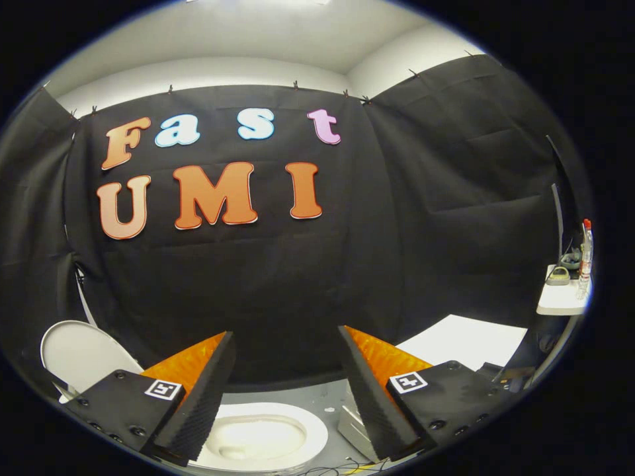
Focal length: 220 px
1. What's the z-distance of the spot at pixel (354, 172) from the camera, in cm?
Roughly 121.9 centimetres from the viewpoint.
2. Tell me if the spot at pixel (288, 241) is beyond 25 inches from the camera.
yep
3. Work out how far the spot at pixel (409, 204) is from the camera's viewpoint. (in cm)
About 121.6 centimetres from the camera.
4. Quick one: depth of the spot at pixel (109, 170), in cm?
Close to 65.7 centimetres.
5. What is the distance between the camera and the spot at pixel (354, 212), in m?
That's 1.183 metres.
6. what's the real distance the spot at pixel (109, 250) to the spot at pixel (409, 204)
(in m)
~1.672 metres
